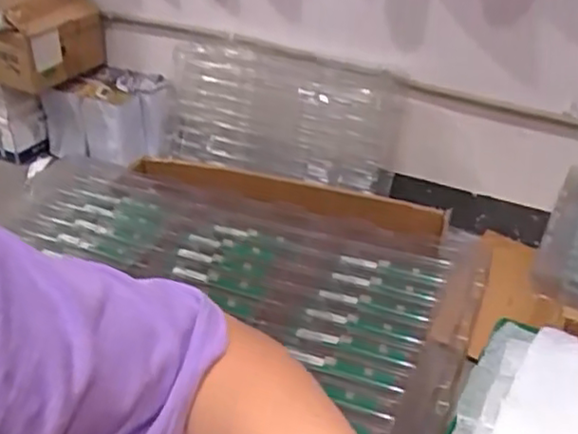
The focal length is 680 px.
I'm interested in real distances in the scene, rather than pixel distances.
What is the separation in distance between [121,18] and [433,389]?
61.81 inches

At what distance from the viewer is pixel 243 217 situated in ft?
3.079

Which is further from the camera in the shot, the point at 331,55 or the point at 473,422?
the point at 331,55

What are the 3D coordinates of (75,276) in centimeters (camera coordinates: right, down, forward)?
(-9.6, 2.7, 30.7)

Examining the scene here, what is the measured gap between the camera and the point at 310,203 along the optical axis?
38.41 inches

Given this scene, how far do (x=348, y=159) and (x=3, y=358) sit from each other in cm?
143.2

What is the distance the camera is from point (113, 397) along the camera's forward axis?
30.2 centimetres

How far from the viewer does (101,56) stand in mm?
2021

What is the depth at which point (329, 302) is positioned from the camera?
0.814 metres

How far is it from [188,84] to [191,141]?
171 millimetres

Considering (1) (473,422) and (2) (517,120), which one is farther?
(2) (517,120)

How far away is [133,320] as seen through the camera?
0.321 metres

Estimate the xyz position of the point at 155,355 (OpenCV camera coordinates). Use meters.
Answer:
(-0.063, 0.065, 0.320)

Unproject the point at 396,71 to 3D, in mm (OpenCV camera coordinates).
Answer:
(266, -359, 1677)

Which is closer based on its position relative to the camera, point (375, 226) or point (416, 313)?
point (416, 313)

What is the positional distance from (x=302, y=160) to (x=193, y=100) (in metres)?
0.385

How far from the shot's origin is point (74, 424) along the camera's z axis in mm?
286

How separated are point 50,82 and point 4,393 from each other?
71.39 inches

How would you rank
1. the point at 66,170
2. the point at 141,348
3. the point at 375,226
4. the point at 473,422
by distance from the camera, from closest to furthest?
the point at 141,348 < the point at 473,422 < the point at 375,226 < the point at 66,170

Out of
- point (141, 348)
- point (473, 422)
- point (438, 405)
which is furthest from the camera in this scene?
point (438, 405)

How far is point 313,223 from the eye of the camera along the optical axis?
91.8cm

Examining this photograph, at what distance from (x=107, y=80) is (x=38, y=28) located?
27.7cm

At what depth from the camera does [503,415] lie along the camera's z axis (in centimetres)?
36.9
